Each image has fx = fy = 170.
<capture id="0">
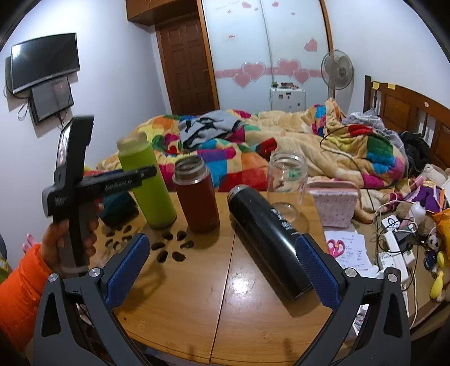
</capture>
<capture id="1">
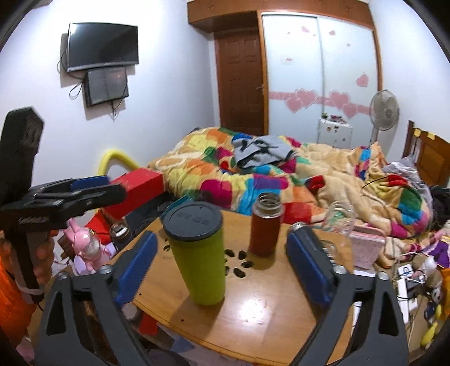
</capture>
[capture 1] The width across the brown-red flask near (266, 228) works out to 2 inches.
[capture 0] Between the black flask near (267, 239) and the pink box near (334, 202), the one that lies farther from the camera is the pink box.
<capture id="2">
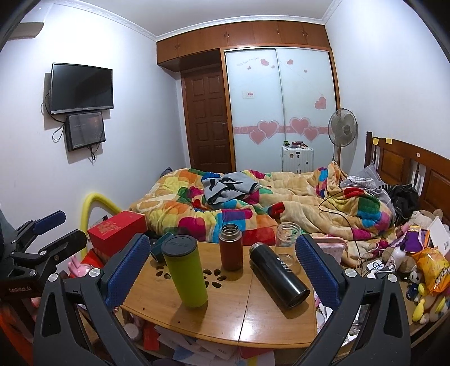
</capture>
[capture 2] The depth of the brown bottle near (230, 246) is 16 inches.
